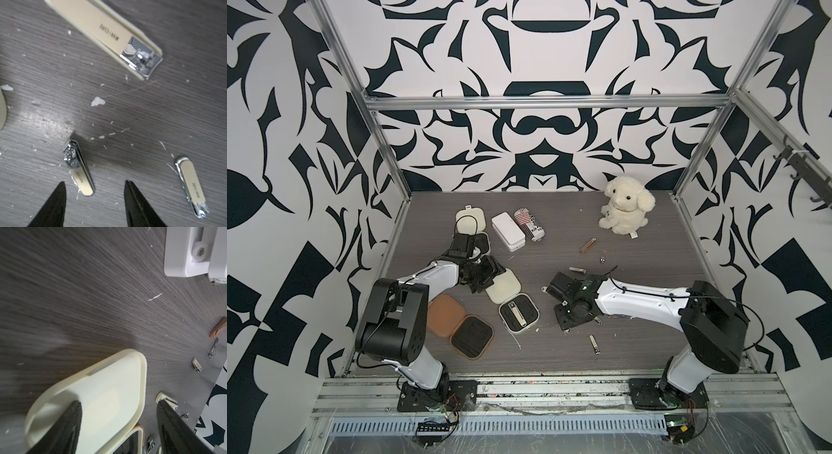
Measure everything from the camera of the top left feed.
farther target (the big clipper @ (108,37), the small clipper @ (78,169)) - the small clipper
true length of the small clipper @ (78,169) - 5.6 centimetres
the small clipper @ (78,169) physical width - 1.7 centimetres
